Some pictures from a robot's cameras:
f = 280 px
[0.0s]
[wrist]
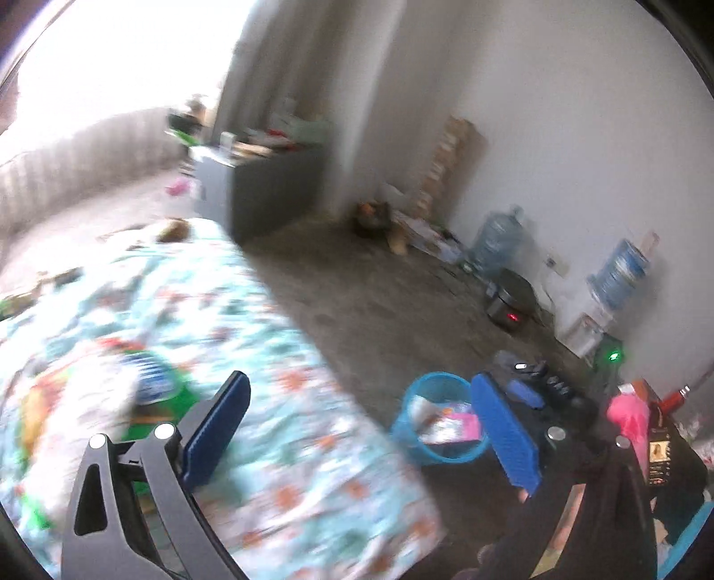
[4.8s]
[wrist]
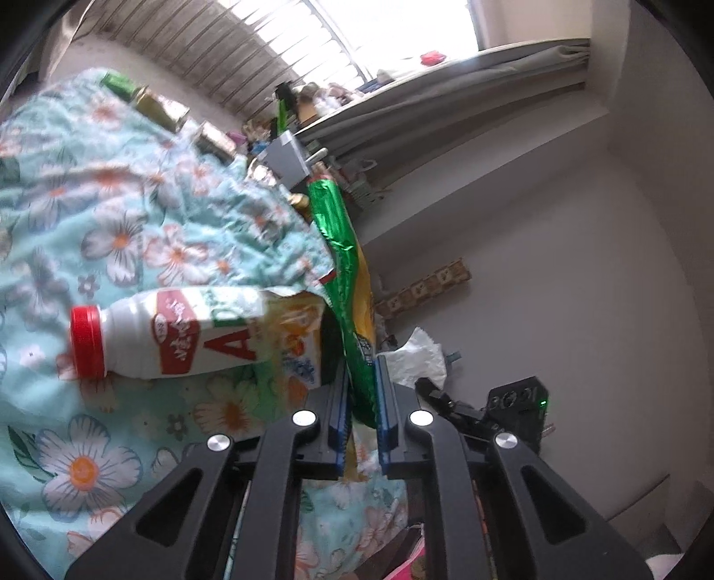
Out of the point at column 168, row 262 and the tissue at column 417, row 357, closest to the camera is the point at column 168, row 262.
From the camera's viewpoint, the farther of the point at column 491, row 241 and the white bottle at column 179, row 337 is the point at column 491, row 241.
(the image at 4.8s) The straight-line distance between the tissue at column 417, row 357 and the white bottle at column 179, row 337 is 21.5 centimeters.
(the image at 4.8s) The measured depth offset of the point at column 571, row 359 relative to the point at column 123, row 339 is 140.3 centimeters.
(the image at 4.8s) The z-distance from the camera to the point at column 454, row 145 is 144.4 centimeters.
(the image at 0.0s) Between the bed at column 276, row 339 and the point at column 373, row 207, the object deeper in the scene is the point at column 373, row 207.
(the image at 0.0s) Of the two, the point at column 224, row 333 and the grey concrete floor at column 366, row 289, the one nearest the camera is the point at column 224, row 333.
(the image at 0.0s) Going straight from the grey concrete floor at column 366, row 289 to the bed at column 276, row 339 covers 88.4 centimeters.
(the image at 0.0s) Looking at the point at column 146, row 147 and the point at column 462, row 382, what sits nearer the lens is the point at column 462, row 382.
